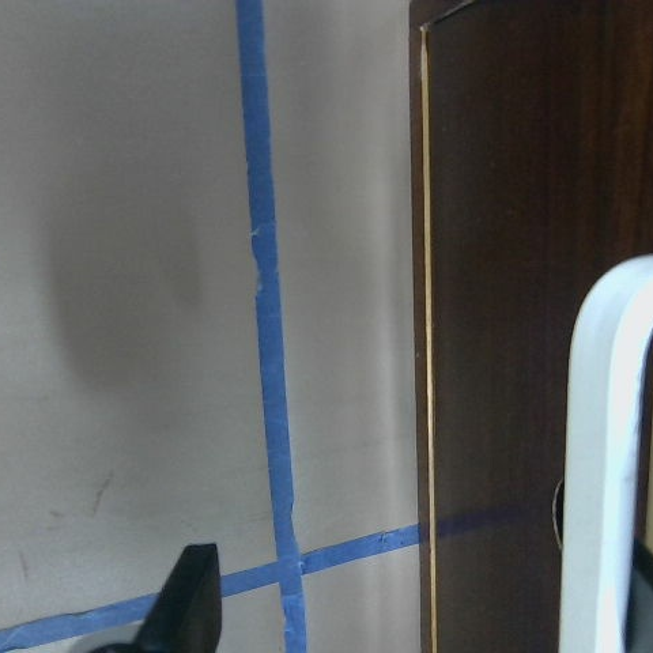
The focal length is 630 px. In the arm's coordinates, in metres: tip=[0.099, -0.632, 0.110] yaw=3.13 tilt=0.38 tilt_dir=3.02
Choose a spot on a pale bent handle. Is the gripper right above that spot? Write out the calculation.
Pale bent handle: at (607, 450)
Where the gripper would land: (289, 428)
Gap right in the picture ~ 0.021 m
Gap up in the picture ~ 0.039 m, ignoring height (the point only appears below the landing spot because of the viewpoint)
Picture right, in the arm's axes = (cos(yaw), sin(yaw)) = (cos(3.13), sin(3.13)) = (-1.000, 0.012)
Picture up, in the arm's axes = (-sin(yaw), cos(yaw)) = (-0.012, -1.000)
Move = gap right * picture right + gap up * picture up = 0.021 * (-1.000, 0.012) + 0.039 * (-0.012, -1.000) = (-0.021, -0.039) m
Goal = tip + move = (0.099, -0.632) + (-0.021, -0.039) = (0.078, -0.671) m
Distance to move = sqrt((-0.021)**2 + (-0.039)**2) = 0.044 m
Lined up (within 0.02 m)? 0.044 >= 0.02, so no
